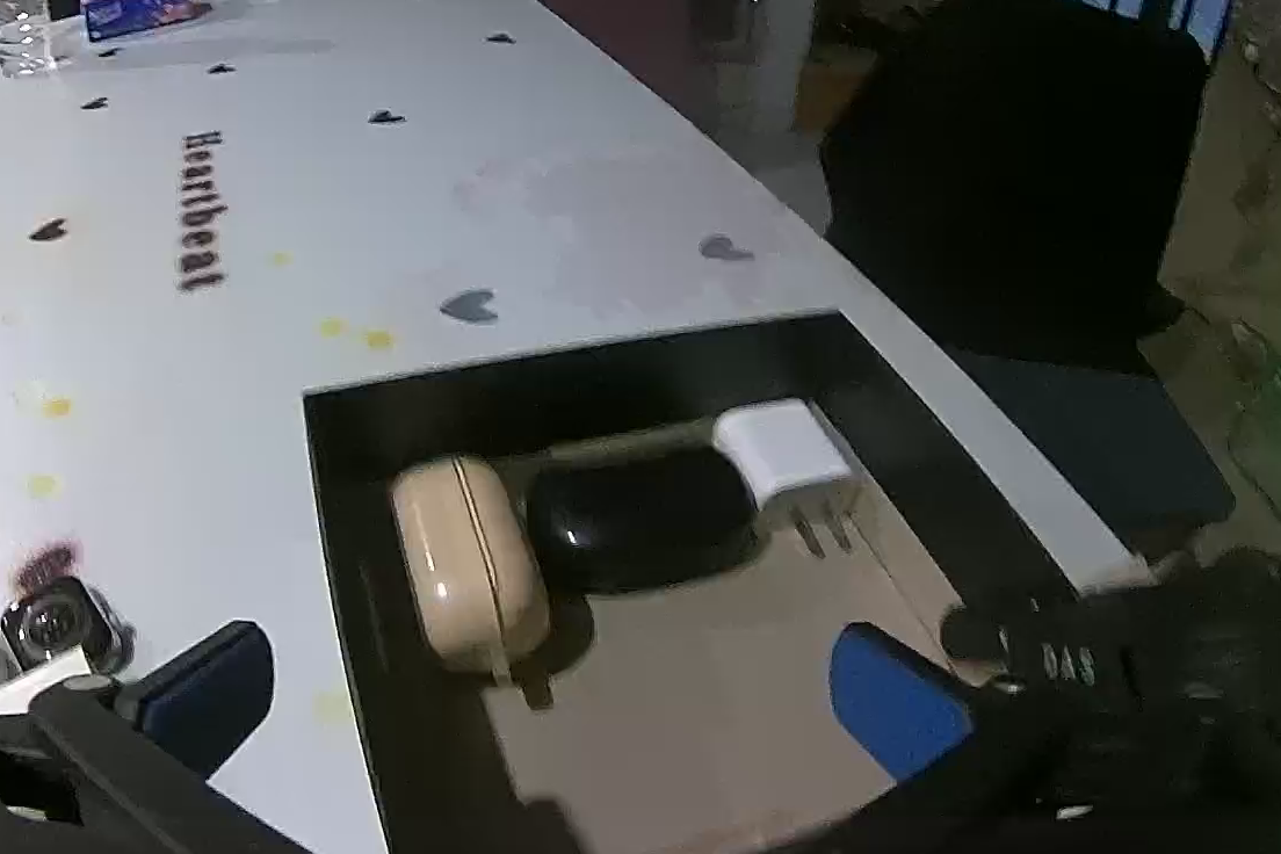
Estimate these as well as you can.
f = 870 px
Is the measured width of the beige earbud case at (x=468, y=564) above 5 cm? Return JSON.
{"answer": false}
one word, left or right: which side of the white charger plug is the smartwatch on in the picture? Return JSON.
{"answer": "left"}
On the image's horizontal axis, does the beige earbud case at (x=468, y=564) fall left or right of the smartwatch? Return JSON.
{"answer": "right"}
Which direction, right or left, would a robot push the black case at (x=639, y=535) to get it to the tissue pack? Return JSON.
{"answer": "left"}
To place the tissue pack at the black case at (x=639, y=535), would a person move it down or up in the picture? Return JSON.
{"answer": "down"}
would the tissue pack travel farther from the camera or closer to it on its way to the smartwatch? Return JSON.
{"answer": "closer"}
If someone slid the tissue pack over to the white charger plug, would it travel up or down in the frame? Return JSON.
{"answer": "down"}
